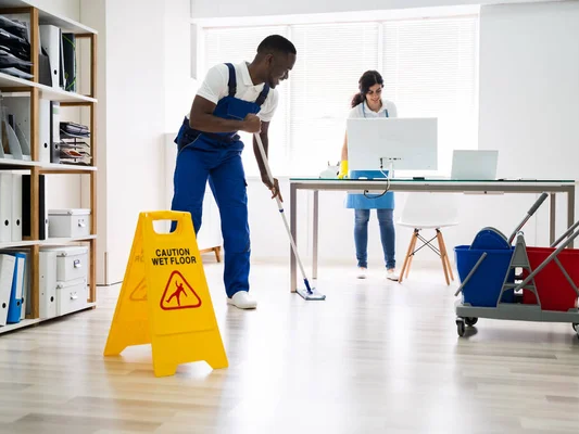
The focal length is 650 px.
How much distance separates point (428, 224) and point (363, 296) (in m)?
0.95

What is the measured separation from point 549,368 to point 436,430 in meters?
0.77

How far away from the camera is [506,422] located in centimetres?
156

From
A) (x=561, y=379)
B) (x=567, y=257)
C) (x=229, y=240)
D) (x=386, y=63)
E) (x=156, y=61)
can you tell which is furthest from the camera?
(x=386, y=63)

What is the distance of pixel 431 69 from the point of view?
5.64 meters

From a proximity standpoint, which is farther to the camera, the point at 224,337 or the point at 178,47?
the point at 178,47

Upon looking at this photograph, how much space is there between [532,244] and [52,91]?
156 inches

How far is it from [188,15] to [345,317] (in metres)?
3.66

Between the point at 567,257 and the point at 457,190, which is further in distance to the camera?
the point at 457,190

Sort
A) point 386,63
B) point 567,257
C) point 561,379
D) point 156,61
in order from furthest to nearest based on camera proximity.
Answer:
point 386,63 → point 156,61 → point 567,257 → point 561,379

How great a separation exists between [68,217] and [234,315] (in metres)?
0.87

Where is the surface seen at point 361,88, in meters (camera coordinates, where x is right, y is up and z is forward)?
(0.48, 0.86, 4.34)

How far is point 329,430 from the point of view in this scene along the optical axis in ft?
4.93

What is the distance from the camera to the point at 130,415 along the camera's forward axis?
162cm

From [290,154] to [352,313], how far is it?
3.04 meters

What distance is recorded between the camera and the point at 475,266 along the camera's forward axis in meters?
2.54

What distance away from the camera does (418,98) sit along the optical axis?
5666mm

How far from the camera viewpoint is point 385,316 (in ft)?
9.96

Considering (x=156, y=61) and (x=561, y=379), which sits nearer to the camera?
(x=561, y=379)

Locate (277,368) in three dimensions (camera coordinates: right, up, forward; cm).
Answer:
(-4, -48, 206)

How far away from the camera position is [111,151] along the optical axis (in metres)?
3.97

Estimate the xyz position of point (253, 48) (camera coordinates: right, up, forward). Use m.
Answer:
(-0.33, 1.54, 5.98)

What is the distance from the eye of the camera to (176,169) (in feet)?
9.89
